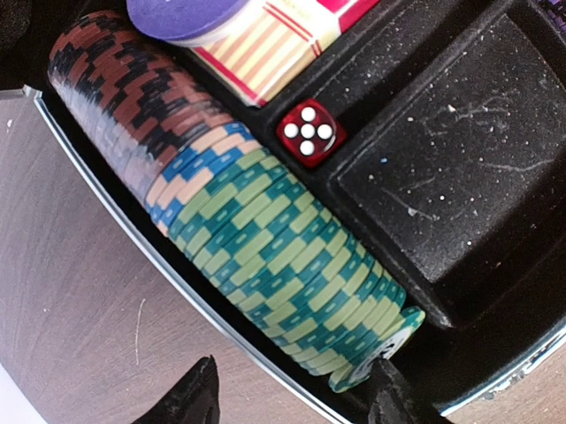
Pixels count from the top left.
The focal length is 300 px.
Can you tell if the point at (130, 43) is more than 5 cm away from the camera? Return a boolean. True
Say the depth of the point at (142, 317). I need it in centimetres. ~14.2 cm.
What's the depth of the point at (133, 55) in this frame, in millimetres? ~71 mm.
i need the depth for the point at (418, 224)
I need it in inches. ~3.8 in.
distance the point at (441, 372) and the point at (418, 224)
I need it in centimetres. ~5.2 cm.
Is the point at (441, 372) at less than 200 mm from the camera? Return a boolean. True
